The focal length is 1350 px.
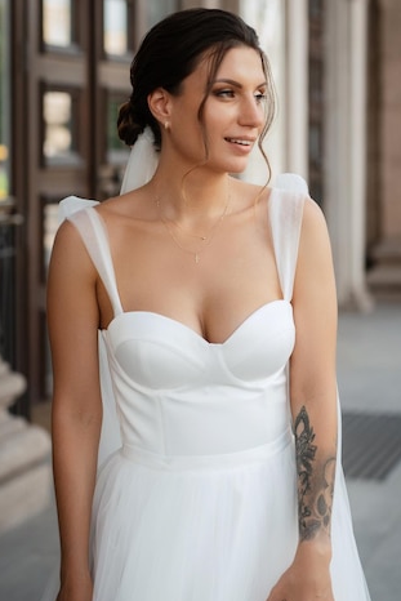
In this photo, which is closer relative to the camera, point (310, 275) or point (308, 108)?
point (310, 275)

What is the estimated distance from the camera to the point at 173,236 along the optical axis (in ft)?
7.75

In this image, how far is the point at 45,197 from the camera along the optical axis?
7.16m

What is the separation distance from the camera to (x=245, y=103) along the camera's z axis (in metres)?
2.25

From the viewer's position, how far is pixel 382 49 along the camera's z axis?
13.9 meters

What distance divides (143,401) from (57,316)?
0.21m

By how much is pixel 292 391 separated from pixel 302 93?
8918 mm

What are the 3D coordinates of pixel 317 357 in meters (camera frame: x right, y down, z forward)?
(0.20, 0.10, 2.35)

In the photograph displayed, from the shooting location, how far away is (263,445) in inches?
93.6

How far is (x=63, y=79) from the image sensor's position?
7.34 meters

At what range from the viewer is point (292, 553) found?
2.34 meters

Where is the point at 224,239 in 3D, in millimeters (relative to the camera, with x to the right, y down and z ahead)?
(43, -108, 2371)

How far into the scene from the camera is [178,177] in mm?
2381

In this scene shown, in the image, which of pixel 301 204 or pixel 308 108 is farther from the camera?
pixel 308 108

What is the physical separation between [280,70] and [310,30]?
1.74m

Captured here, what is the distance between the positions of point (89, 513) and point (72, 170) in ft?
17.2

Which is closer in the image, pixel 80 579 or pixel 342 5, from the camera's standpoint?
pixel 80 579

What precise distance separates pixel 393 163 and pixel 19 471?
927cm

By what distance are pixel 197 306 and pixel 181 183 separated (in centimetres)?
23

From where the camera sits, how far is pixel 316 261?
236cm

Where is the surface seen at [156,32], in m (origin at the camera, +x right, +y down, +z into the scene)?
(-0.07, -0.45, 2.28)
